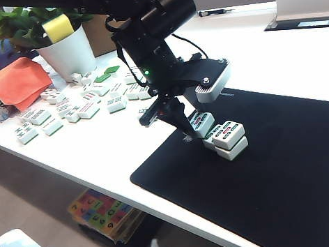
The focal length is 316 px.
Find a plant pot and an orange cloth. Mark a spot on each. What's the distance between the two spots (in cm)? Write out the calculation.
Plant pot: pixel (75, 51), depth: about 92.8 cm
Orange cloth: pixel (18, 80), depth: about 93.9 cm
Offset across the image: about 18.9 cm
Depth offset = 93.9 - 92.8 = 1.1 cm
Total distance = sqrt(offset across the image^2 + depth offset^2) = sqrt(18.9^2 + 1.1^2) = 18.9 cm
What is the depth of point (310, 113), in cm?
53.1
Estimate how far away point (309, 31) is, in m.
0.748
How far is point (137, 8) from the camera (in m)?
0.415
